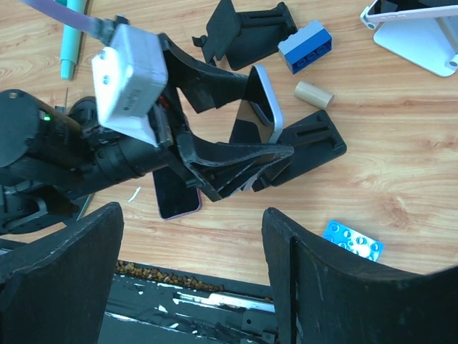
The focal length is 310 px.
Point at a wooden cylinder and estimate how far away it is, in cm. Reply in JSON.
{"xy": [314, 95], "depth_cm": 42.7}
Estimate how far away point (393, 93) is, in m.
0.41
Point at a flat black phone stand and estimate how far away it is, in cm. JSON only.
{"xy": [311, 140], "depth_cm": 39.2}
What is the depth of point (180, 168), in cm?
25.5
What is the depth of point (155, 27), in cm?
57.9
